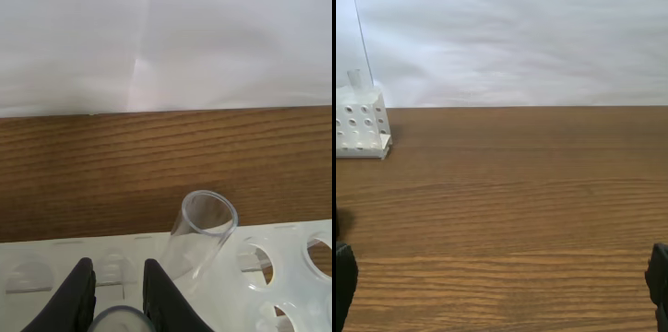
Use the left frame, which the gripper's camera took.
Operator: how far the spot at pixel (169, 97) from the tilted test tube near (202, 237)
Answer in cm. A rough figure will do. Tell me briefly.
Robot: About 18 cm apart.
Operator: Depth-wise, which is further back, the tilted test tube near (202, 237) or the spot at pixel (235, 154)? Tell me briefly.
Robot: The spot at pixel (235, 154) is further.
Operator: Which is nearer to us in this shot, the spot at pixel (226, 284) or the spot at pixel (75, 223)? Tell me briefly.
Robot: It's the spot at pixel (226, 284).
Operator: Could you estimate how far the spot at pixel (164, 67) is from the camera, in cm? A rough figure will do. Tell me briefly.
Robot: The spot at pixel (164, 67) sits about 24 cm away.
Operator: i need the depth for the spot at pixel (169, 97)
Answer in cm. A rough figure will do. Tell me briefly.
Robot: About 27 cm from the camera.
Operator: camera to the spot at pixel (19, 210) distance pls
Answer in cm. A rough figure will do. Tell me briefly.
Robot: It's 21 cm away.
